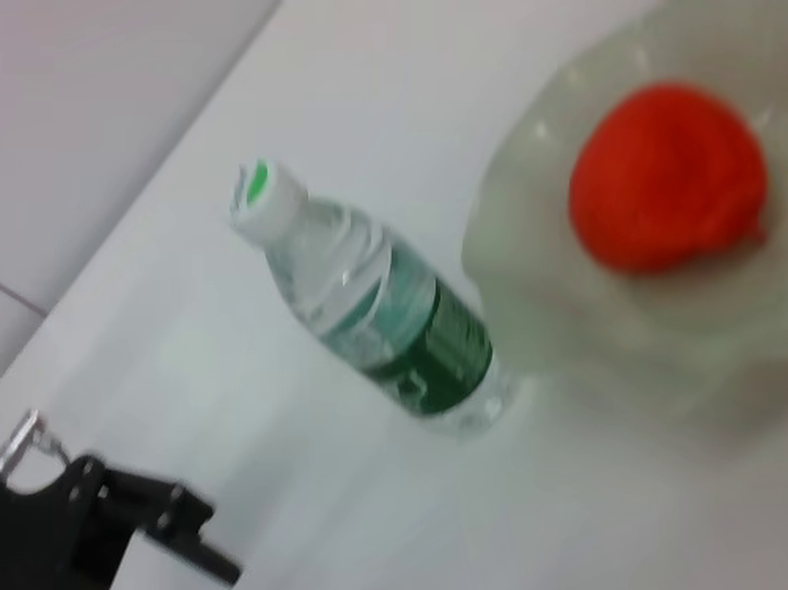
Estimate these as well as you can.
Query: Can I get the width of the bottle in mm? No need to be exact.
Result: It's about 59 mm across.
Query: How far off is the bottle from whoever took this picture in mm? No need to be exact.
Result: It's roughly 410 mm from the lens.
